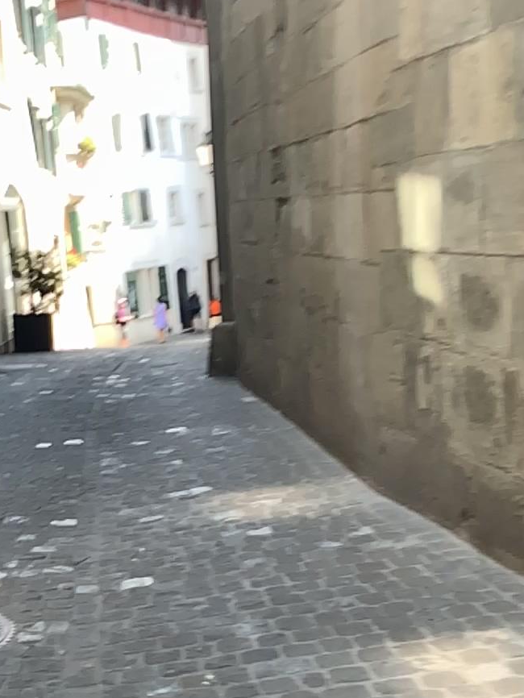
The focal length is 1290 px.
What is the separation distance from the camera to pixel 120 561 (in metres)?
4.85

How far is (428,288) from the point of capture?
4.87 metres

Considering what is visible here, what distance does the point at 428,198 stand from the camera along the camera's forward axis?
4.81 m

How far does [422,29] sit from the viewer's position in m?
4.77

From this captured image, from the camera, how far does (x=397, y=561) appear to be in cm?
451
